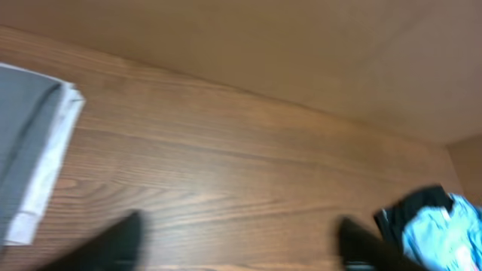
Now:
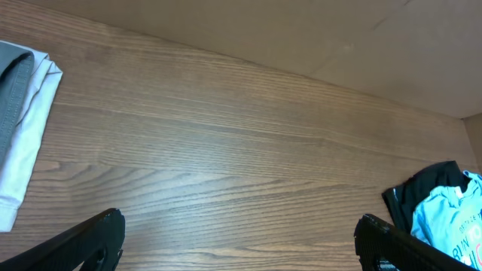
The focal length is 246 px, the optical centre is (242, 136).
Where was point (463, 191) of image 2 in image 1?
[449, 212]
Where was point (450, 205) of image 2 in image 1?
[438, 226]
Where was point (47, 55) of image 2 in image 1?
[71, 84]
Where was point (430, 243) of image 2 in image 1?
[420, 263]
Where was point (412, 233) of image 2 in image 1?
[404, 254]
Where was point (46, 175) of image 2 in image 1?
[64, 193]
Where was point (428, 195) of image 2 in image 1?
[416, 214]
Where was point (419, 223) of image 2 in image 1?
[409, 243]
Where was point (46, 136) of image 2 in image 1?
[66, 157]
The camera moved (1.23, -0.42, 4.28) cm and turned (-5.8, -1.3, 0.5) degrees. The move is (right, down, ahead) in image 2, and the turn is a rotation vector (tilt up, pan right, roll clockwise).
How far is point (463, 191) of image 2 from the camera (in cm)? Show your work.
In image 1: (449, 212)
Lens distortion: small
Without the rotation = (449, 212) rotated by (5.8, 1.3, -0.5) degrees = (454, 185)
Parallax in x = 454 - 463 = -9 px, too small to triangulate
Depth ≈ 69.1 cm
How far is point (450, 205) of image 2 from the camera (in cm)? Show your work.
In image 1: (438, 226)
Lens distortion: small
Without the rotation = (438, 226) rotated by (5.8, 1.3, -0.5) degrees = (442, 198)
Parallax in x = 442 - 450 = -8 px, too small to triangulate
Depth ≈ 63.9 cm
